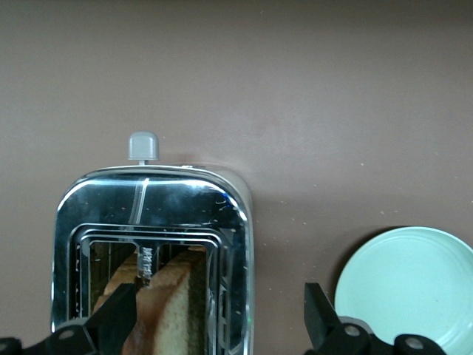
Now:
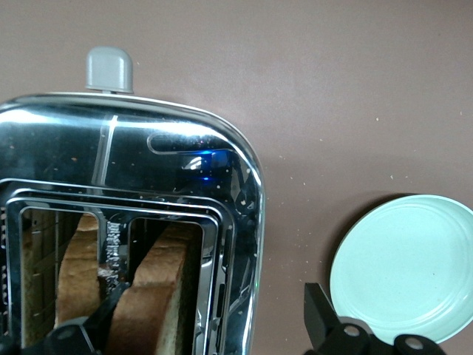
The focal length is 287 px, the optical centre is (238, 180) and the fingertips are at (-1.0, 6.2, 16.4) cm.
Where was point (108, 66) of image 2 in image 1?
[142, 144]
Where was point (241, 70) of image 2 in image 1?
[243, 135]
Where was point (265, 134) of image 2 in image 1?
[268, 184]
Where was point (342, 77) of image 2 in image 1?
[327, 133]
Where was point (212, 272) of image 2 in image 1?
[215, 281]
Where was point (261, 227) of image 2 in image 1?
[249, 249]
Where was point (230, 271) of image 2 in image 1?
[228, 280]
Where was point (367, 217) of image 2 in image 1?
[363, 248]
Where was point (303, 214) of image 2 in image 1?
[306, 249]
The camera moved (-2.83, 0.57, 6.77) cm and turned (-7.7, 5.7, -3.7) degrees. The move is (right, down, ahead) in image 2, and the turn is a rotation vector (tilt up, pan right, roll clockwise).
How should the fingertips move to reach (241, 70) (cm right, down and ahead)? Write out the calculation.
Same point in image 1: (243, 135)
Lens distortion: small
Without the rotation = (243, 135) rotated by (7.7, -5.7, 3.7) degrees = (218, 94)
Shift in y = 94 - 70 = 24 px
Pixels from centre = 94 - 180 = -86 px
Depth = (focal length * move down - pixels from centre * move ahead) / shift = (287 * 0.57 - (-86) * 6.77) / 24 = (163.59 - (-582.22)) / 24 = 745.81 / 24 = 31.1 cm
Right of the camera = (x - centre x) * depth / focal length = (241 - 238) * 31.1 / 287 = 0.3 cm
Down from the camera = (y - centre y) * depth / focal length = (70 - 180) * 31.1 / 287 = -11.9 cm
Offset = (right, down, depth) - fingertips = (0.3, -11.9, 31.1) - (-1.0, 6.2, 16.4) = (1.3, -18.1, 14.7) cm
Would the fingertips close on that exact spot? no
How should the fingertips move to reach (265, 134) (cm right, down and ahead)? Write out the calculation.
Same point in image 1: (268, 184)
Lens distortion: small
Without the rotation = (268, 184) rotated by (7.7, -5.7, 3.7) degrees = (240, 146)
Shift in x = 240 - 265 = -25 px
Pixels from centre = 240 - 238 = 2 px
Depth = (focal length * move right - pixels from centre * move ahead) / shift = (287 * (-2.83) - 2 * 6.77) / (-25) = (-812.21 - 13.54) / (-25) = -825.75 / (-25) = 33.0 cm
Right of the camera = (x - centre x) * depth / focal length = (265 - 238) * 33.0 / 287 = 3.1 cm
Down from the camera = (y - centre y) * depth / focal length = (134 - 180) * 33.0 / 287 = -5.3 cm
Offset = (right, down, depth) - fingertips = (3.1, -5.3, 33.0) - (-1.0, 6.2, 16.4) = (4.1, -11.5, 16.6) cm
Would the fingertips close on that exact spot? no
